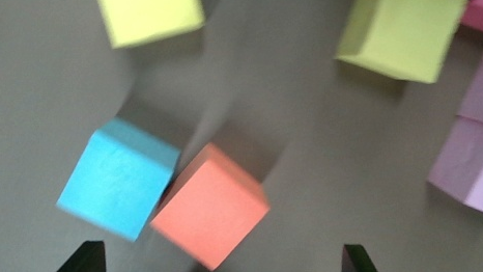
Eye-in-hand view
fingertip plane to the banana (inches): No banana in this image.
hand lateral shift for the orange block @ (210, 206) (inches): left 0.7
